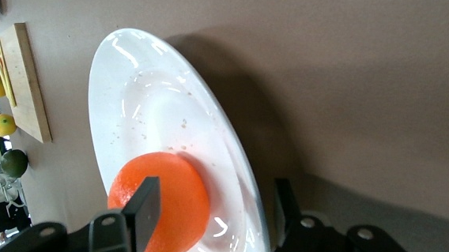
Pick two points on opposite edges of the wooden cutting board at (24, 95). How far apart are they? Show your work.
Physical size ≈ 23.3 cm
Edges: (9, 28), (34, 137)
Size in the image = sqrt((34 - 9)^2 + (137 - 28)^2) = 112 px
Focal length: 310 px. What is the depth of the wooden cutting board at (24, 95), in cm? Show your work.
Distance from the camera = focal length * physical size / size in the image = 310 * 23.3 / 112 = 64.5 cm
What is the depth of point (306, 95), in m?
0.15
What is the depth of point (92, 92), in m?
0.27
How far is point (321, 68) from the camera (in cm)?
14.5
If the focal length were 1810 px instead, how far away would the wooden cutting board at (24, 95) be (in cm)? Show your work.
Distance from the camera = focal length * physical size / size in the image = 1810 * 23.3 / 112 = 376.5 cm
